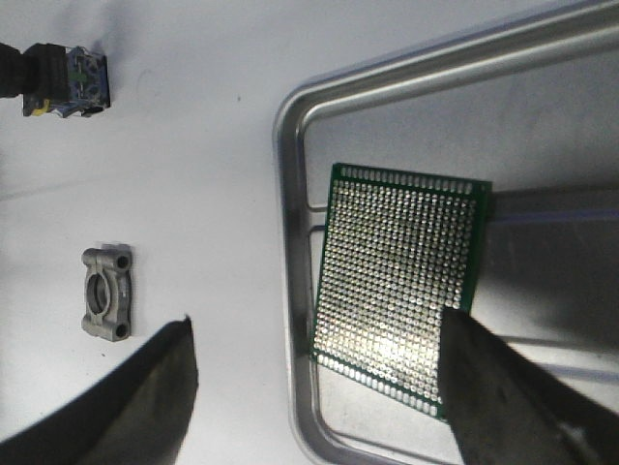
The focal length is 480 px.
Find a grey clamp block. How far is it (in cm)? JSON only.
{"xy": [106, 320], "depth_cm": 28.3}
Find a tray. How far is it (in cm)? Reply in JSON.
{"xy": [513, 107], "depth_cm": 14.3}
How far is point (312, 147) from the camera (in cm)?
19.1
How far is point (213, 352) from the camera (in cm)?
23.9
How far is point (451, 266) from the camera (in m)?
0.15
